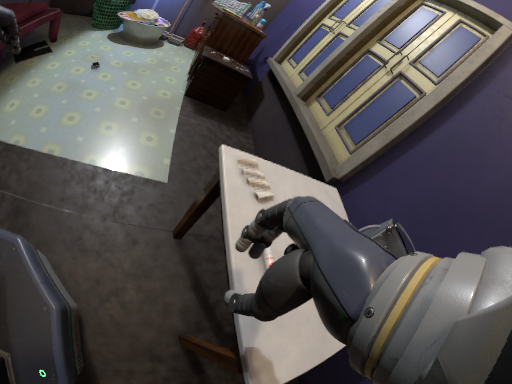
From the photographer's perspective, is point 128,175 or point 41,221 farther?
point 128,175

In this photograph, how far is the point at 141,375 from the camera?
0.376 metres

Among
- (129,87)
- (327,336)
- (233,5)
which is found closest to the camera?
(327,336)

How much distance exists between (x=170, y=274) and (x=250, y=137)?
3.742 ft

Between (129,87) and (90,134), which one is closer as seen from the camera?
(90,134)

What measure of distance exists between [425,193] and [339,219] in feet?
2.123

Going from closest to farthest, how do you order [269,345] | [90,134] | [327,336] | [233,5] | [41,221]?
[269,345]
[327,336]
[41,221]
[90,134]
[233,5]

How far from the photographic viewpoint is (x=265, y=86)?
1.513 metres

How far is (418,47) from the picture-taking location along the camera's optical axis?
0.520m

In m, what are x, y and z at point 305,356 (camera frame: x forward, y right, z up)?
(0.269, 0.092, -0.305)

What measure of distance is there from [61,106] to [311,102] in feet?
4.790

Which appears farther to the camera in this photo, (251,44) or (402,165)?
(251,44)

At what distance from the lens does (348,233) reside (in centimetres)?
8.8

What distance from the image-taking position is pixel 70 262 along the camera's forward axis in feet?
1.433

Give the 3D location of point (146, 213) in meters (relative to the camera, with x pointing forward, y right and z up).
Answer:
(0.726, -0.451, -0.089)

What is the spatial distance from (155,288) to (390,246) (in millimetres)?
754

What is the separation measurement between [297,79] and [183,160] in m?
0.963

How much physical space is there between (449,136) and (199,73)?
141.5cm

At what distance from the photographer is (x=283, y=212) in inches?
5.89

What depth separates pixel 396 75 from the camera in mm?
632

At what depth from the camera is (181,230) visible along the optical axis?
2.240 ft

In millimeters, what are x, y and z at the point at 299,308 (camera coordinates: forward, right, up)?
(326, 83, -222)

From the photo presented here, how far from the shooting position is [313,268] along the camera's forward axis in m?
0.083
